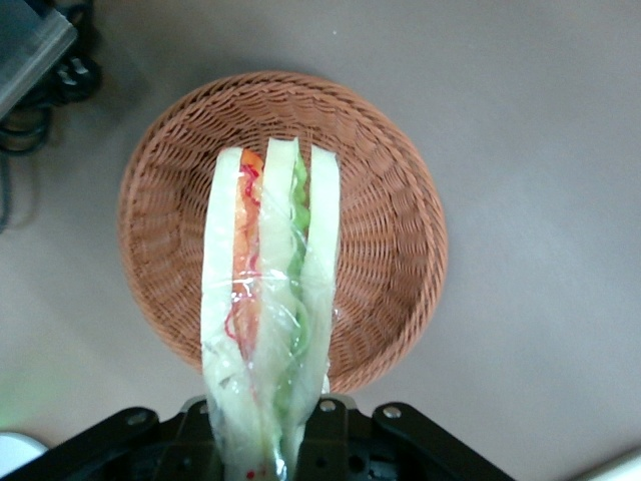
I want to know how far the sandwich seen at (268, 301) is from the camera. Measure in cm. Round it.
It's 11 cm away.

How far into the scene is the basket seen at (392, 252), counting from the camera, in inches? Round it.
The depth is 14 in.

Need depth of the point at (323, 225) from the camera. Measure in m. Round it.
Looks like 0.12 m.

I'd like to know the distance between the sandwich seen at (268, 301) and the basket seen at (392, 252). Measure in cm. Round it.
Roughly 27 cm in a straight line.

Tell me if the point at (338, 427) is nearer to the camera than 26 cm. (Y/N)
Y.

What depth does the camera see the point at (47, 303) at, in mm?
That's 457 mm.

